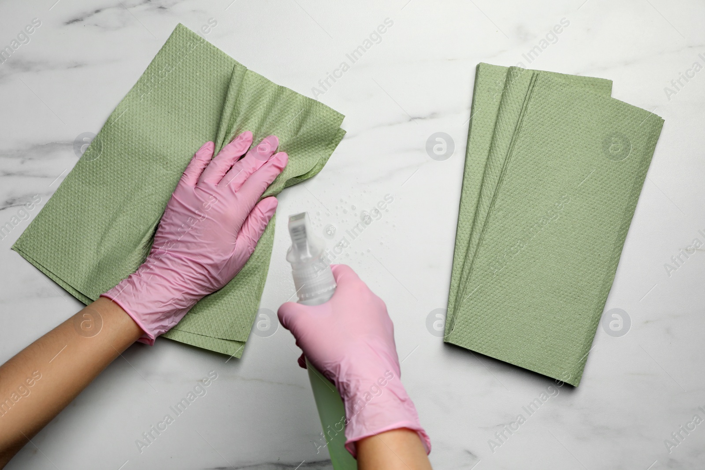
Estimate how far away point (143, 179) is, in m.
0.607
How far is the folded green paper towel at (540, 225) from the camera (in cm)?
60.7
